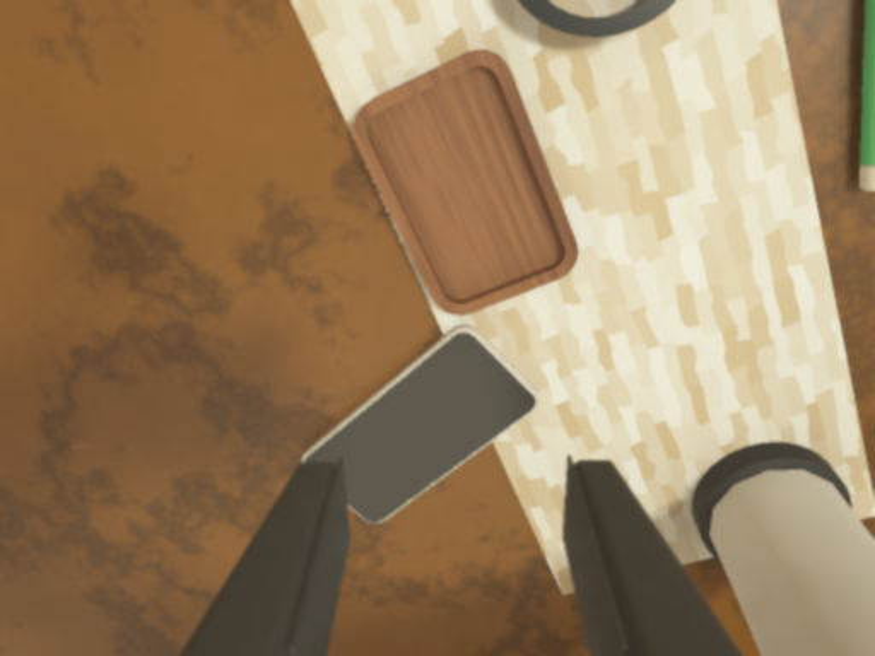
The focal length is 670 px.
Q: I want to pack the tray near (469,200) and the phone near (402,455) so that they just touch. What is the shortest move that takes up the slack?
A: 9 mm
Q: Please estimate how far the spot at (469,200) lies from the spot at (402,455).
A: 165 mm
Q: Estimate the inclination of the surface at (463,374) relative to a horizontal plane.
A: 0 deg
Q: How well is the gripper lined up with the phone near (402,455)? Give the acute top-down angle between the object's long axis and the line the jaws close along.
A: 42 deg
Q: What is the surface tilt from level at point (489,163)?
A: 0 deg
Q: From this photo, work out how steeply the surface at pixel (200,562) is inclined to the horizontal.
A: 0 deg
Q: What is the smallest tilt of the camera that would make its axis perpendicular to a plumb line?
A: 65 deg
